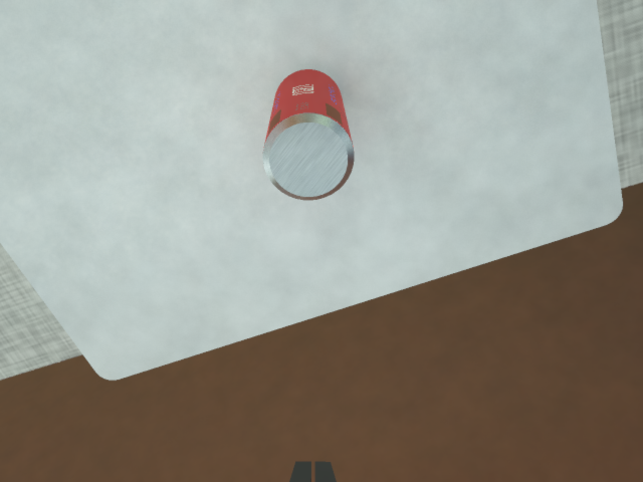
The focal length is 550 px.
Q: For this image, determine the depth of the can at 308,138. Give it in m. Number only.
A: 0.309
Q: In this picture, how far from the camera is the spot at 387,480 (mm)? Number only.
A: 720
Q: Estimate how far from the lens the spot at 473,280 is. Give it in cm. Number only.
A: 101.8
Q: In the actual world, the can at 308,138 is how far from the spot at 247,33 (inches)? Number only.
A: 5.8
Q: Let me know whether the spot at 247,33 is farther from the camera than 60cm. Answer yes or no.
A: no
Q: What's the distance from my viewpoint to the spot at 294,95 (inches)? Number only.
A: 13.7
